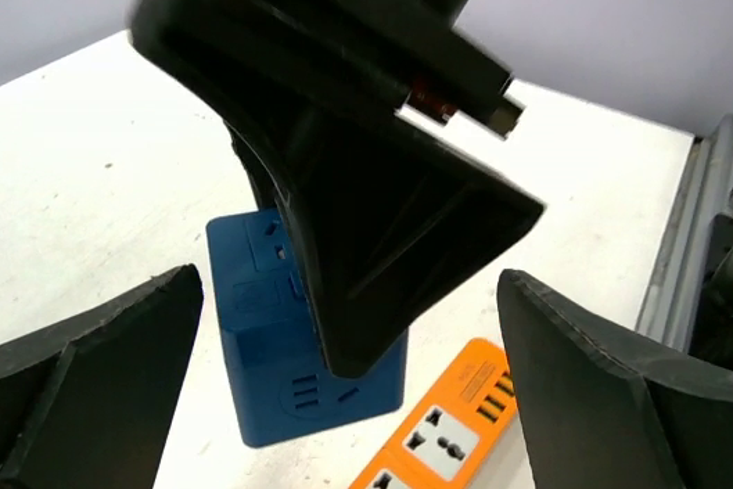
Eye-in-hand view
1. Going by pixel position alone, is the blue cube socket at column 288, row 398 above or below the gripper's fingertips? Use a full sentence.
The blue cube socket at column 288, row 398 appears below the gripper's fingertips in the 2D image.
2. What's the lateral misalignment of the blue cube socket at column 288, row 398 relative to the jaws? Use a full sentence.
To line the gripper up with the blue cube socket at column 288, row 398, it needs to move 0.7 in to the left.
